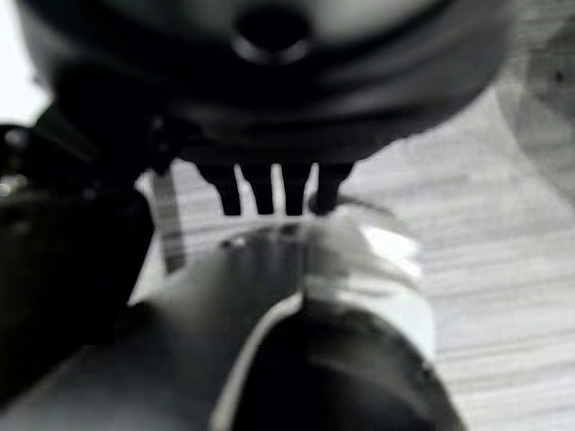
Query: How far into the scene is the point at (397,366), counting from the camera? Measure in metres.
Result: 0.109 metres
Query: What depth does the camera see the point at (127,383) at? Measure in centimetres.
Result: 6.4 centimetres
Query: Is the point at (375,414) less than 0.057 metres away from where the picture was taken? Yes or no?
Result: no
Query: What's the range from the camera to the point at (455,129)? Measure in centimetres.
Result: 58.3 centimetres
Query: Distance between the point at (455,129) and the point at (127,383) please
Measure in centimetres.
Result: 69.8 centimetres
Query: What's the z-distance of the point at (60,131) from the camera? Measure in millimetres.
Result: 63 millimetres
